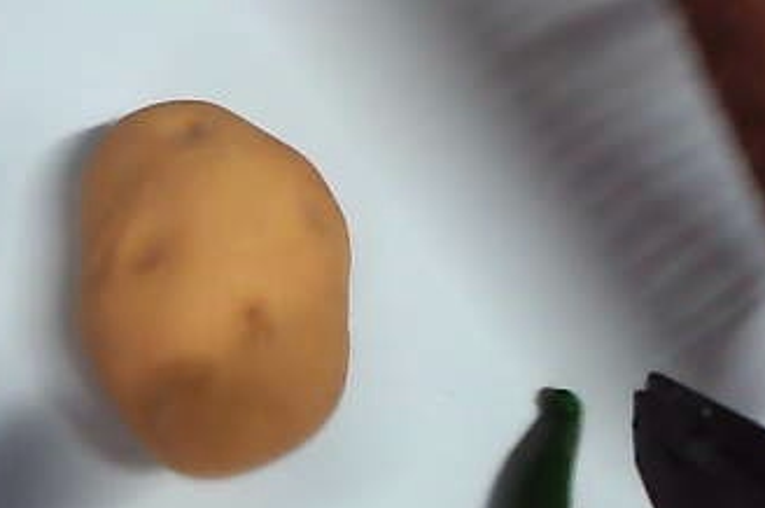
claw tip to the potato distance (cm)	9.6
